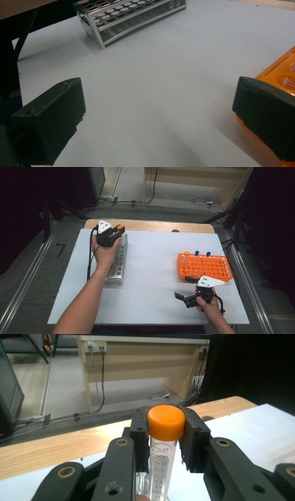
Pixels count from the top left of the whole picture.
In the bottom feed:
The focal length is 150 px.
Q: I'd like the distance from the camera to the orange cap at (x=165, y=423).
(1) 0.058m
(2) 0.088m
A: (2)
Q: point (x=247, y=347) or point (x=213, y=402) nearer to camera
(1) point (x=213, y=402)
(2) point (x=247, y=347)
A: (1)
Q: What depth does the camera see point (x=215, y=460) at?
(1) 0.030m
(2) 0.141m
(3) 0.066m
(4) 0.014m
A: (3)
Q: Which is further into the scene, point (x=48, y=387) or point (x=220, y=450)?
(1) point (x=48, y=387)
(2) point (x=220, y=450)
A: (1)
